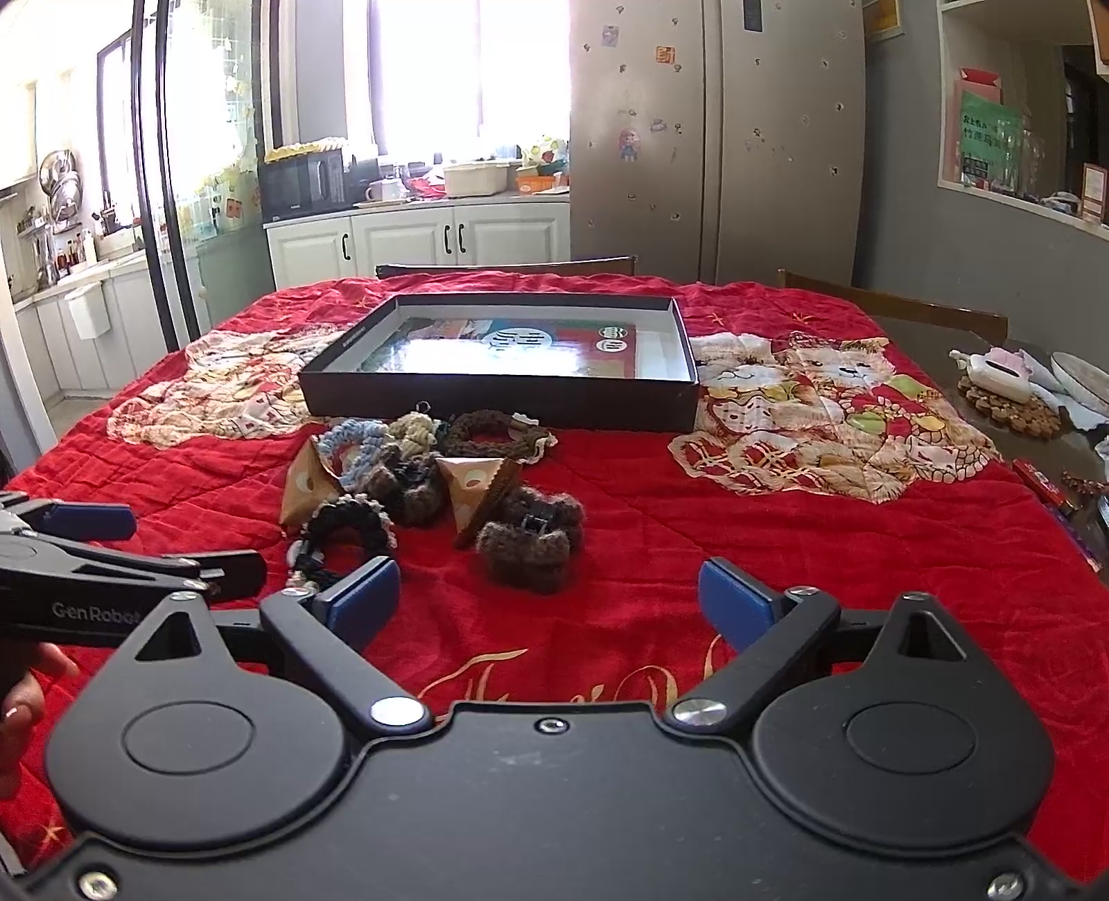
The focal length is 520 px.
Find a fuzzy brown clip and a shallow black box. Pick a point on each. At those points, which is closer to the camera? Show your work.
Fuzzy brown clip: at (533, 536), depth ≈ 24.6 cm
Shallow black box: at (563, 402), depth ≈ 37.1 cm
Comparison: 24.6 < 37.1
Closer to the camera: fuzzy brown clip
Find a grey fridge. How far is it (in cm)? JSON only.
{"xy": [718, 117], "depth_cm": 122.4}
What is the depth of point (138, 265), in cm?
183.6
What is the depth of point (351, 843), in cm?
3.4
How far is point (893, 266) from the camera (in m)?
1.227
